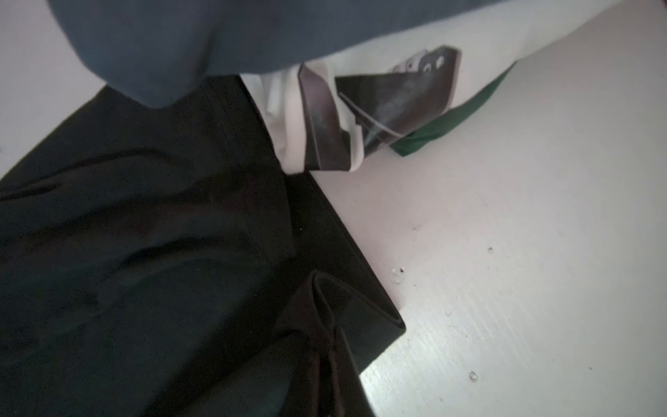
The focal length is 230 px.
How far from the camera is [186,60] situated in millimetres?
61

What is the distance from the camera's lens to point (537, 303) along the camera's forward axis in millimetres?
139

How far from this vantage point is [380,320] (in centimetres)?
13.6

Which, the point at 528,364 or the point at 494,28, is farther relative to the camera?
the point at 528,364

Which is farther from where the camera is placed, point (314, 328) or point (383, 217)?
point (383, 217)

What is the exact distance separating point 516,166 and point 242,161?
168 millimetres

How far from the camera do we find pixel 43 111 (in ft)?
0.53

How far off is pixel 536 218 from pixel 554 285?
0.04 metres

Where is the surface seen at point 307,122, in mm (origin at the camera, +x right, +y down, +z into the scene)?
(-5, -28, 82)

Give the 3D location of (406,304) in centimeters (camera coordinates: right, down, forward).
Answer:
(5.2, 5.6, 14.3)

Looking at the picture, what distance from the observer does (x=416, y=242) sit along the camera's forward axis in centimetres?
14.4

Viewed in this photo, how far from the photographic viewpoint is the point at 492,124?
0.14m

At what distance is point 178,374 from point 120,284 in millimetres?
63

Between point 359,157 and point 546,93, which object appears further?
point 546,93

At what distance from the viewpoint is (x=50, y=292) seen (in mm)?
142

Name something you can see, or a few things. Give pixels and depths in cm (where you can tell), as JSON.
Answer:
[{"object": "dark green t-shirt", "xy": [451, 119]}, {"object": "white t-shirt", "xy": [487, 47], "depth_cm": 8.4}]

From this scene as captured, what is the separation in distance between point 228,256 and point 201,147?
6.7 centimetres

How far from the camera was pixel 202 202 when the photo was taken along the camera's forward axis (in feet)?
0.46
